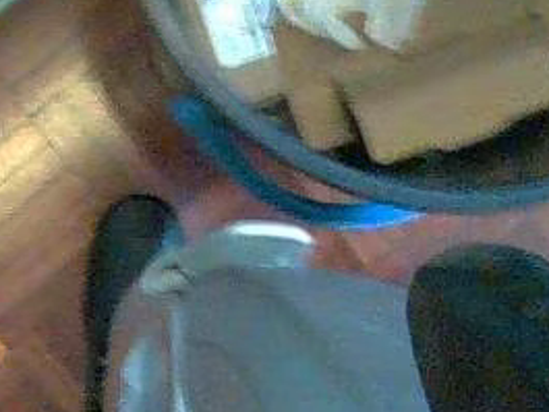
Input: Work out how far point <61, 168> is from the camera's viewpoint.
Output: 60.6 centimeters
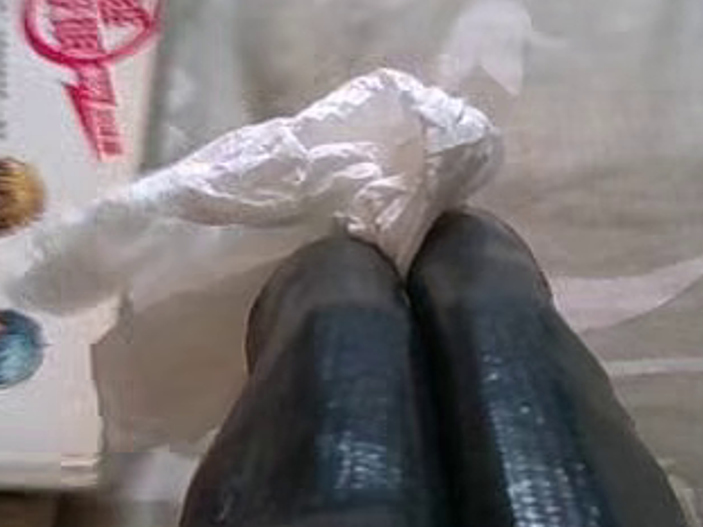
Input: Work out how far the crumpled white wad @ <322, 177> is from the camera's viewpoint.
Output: 9.8 centimeters
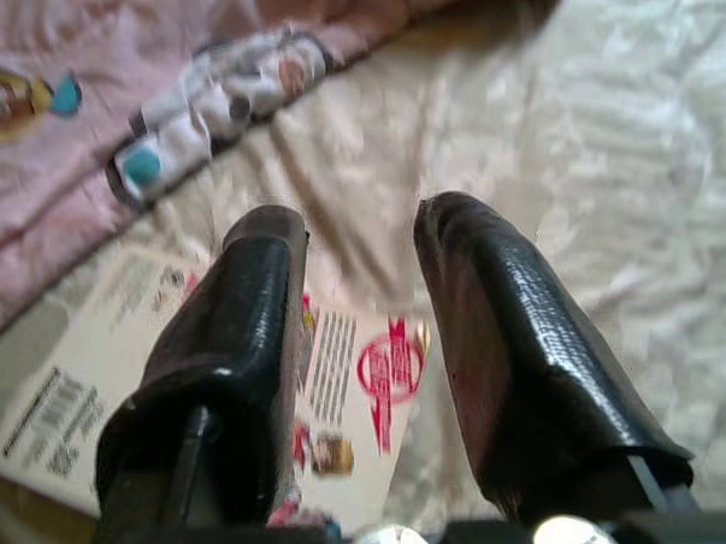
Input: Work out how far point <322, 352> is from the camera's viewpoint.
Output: 28.0 centimeters
